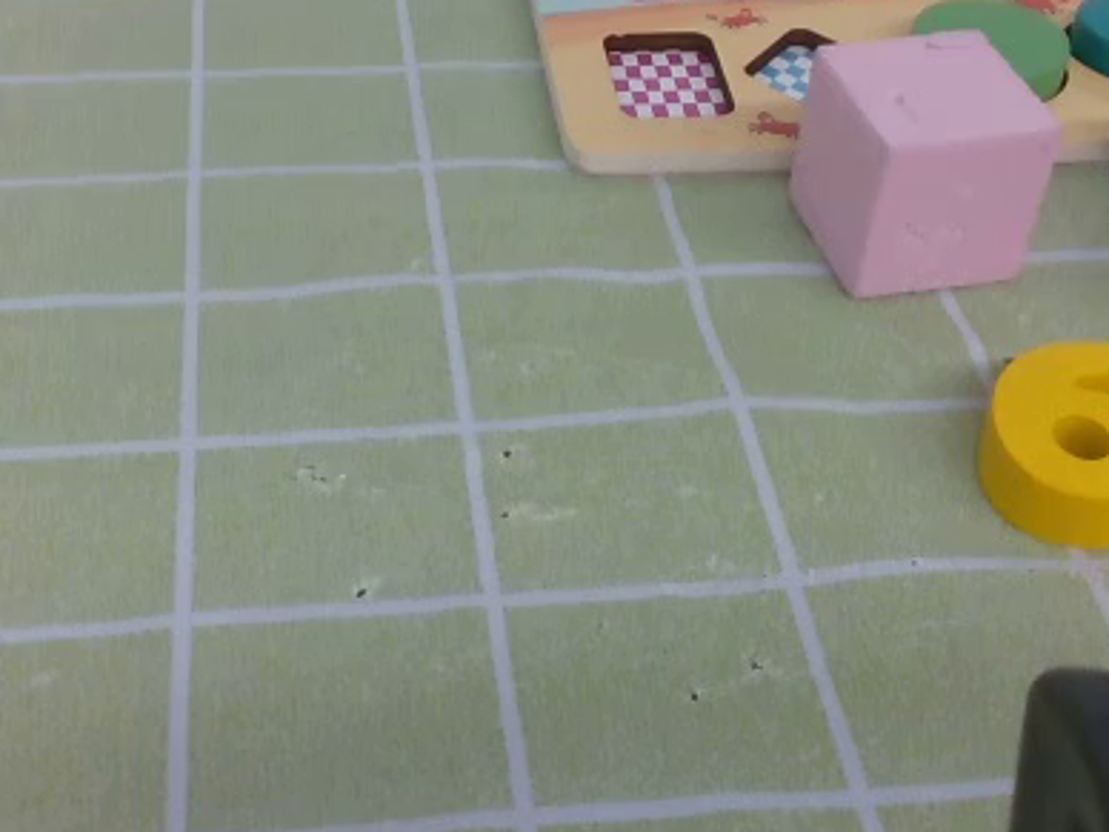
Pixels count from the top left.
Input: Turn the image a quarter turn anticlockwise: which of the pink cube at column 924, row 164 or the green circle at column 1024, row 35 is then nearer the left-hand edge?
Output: the green circle
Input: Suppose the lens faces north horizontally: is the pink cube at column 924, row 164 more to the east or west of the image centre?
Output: east
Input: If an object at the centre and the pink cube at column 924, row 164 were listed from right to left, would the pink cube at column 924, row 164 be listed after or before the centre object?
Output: before
